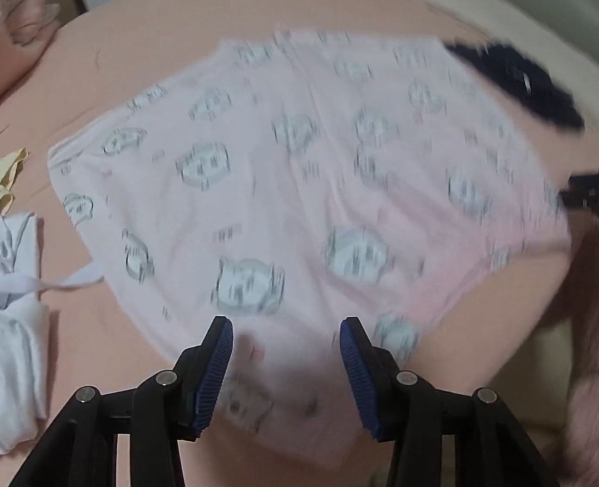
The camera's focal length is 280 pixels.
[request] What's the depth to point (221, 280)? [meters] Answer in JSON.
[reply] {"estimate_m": 0.170}
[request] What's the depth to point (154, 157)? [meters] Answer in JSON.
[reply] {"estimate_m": 0.214}
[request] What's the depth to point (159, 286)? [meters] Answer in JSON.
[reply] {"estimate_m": 0.167}
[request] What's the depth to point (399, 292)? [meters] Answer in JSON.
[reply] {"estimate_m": 0.171}
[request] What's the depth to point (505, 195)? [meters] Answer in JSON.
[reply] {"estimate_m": 0.207}
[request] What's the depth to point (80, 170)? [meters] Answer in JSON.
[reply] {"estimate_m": 0.206}
